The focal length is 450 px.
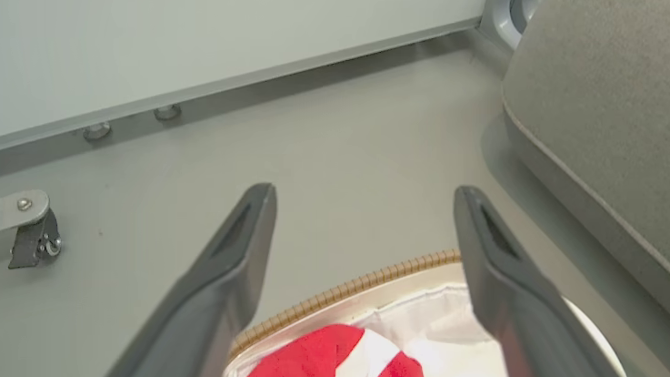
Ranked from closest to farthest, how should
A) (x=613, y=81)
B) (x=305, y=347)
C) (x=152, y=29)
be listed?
(x=305, y=347) < (x=613, y=81) < (x=152, y=29)

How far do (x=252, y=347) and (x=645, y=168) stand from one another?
1.268 feet

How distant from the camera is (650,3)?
14.50 inches

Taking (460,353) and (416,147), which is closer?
(460,353)

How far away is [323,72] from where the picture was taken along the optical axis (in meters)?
0.775

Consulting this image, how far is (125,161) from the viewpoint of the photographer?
638 mm

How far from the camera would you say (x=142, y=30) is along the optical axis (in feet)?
1.759

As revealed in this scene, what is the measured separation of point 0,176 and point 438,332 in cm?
61.3

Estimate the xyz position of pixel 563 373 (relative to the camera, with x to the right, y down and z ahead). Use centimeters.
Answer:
(3.4, 2.7, 6.4)

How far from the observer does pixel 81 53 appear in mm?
523

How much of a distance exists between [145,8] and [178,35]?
5.1 centimetres

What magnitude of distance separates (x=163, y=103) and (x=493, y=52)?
59.4cm

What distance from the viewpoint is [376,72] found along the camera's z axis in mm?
777

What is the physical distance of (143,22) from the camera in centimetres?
52.9

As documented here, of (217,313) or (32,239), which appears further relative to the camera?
(32,239)

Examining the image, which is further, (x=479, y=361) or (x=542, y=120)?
(x=542, y=120)

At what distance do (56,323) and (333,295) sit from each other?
0.338 m

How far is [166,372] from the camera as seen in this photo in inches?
2.53

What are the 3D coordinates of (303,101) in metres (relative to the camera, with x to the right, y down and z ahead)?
(-0.051, -0.143, 0.727)

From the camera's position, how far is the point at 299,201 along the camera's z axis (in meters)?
0.600

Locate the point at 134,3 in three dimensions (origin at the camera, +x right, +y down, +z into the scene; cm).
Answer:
(-23.1, -21.4, 50.8)

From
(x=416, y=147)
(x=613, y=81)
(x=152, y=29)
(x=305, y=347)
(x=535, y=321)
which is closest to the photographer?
(x=535, y=321)

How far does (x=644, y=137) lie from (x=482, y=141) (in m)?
0.290
